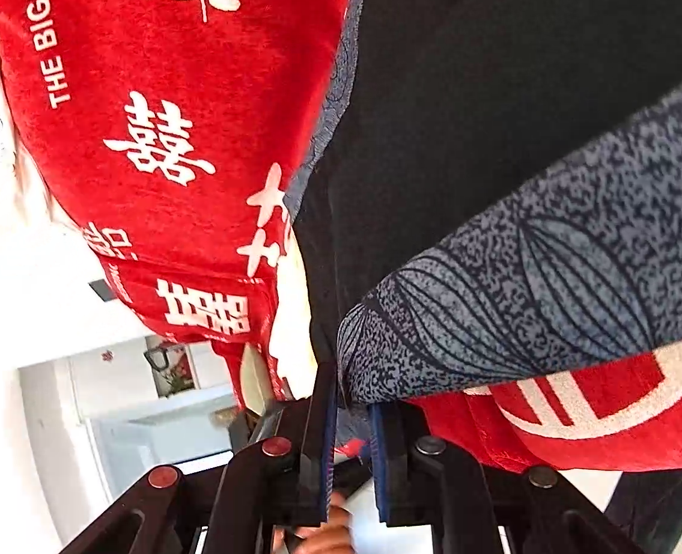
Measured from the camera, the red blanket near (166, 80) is 16.1in away.
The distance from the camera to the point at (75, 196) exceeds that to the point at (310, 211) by 6.0in.
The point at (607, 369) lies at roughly 5.0in from the camera.
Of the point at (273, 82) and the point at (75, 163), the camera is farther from the point at (75, 163).
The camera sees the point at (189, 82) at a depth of 16.4in.
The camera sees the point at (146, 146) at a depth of 20.7in.
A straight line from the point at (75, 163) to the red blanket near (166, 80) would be 11.1in long.
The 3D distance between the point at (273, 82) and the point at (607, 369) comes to 18.5in.
